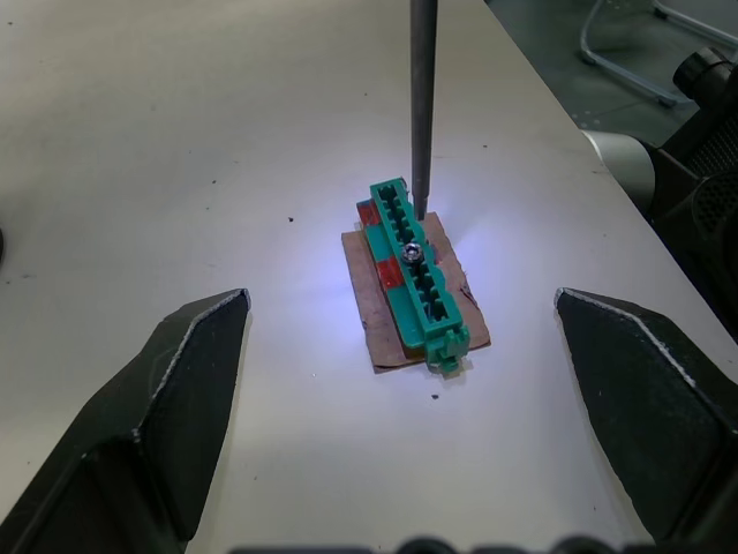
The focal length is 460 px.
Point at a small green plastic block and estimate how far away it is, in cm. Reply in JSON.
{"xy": [427, 314], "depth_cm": 10.2}
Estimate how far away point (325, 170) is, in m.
0.144
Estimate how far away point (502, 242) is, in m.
0.123
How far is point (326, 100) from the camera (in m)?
0.166
